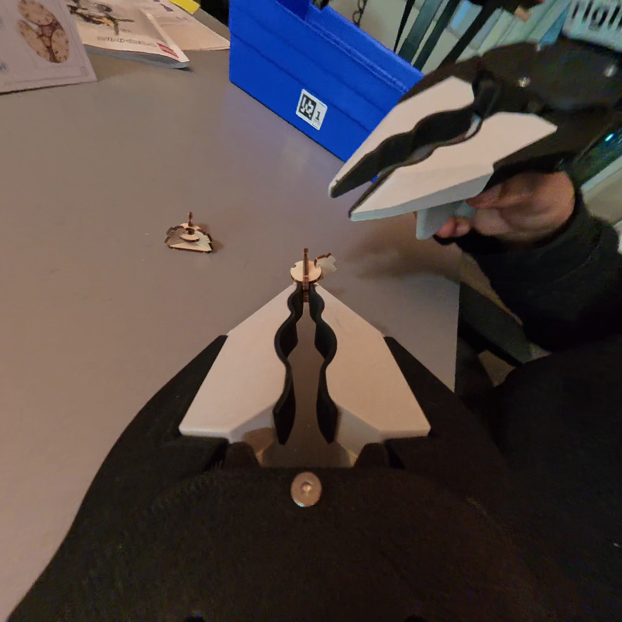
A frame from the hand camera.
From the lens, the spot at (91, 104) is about 241 mm away.
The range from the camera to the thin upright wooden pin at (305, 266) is 140 mm.
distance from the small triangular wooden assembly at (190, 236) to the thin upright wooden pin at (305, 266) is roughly 104 mm
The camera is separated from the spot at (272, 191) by 277 mm.
